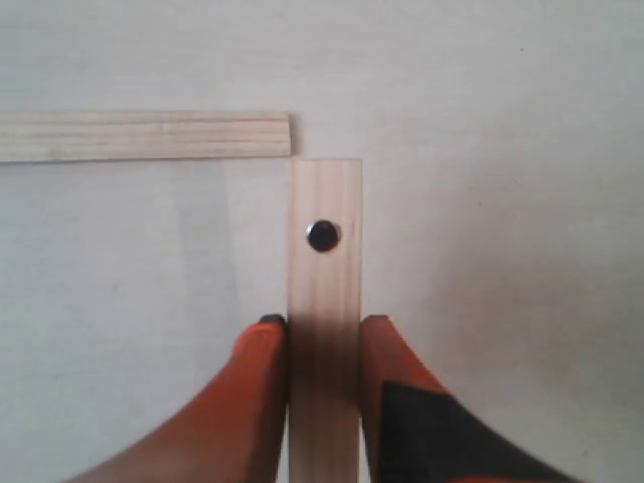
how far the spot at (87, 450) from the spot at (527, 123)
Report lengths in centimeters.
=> 23.0 cm
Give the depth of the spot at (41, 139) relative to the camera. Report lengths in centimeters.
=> 18.0 cm
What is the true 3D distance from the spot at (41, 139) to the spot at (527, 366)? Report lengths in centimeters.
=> 22.3 cm
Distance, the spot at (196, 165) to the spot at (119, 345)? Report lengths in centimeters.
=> 7.3 cm
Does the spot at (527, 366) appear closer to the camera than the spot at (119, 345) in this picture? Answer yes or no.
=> no
